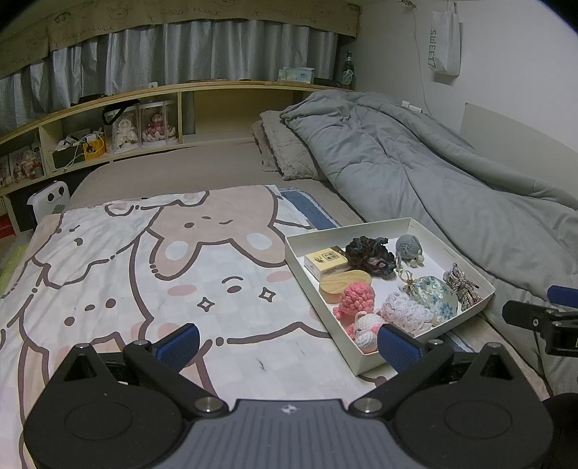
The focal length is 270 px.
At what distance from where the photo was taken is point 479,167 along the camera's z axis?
0.65 meters

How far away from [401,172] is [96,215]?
0.84 meters

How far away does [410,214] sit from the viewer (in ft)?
1.94

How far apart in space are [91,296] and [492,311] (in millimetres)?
721

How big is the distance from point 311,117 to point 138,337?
0.87 meters

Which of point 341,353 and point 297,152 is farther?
point 297,152

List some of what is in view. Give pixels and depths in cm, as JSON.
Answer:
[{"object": "cartoon bunny blanket", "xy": [144, 260], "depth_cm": 46.4}, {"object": "pillow", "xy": [285, 152], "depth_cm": 90.6}, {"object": "white cardboard tray", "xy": [438, 254], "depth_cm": 51.5}, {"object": "grey duvet", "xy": [415, 173], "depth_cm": 64.3}]

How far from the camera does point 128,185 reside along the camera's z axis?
2.487 feet

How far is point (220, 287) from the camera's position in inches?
17.27

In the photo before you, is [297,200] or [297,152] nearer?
[297,200]

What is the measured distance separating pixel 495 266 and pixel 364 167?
47.0 centimetres

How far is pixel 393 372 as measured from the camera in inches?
12.69

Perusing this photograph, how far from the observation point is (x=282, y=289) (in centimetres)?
45.1

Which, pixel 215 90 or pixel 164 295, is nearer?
pixel 164 295

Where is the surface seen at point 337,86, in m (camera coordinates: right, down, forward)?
(0.261, -0.942, 1.192)

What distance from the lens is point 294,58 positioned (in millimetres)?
1206

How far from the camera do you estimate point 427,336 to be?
0.34m

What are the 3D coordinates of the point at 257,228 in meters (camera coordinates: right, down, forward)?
(-0.069, -0.078, 0.587)
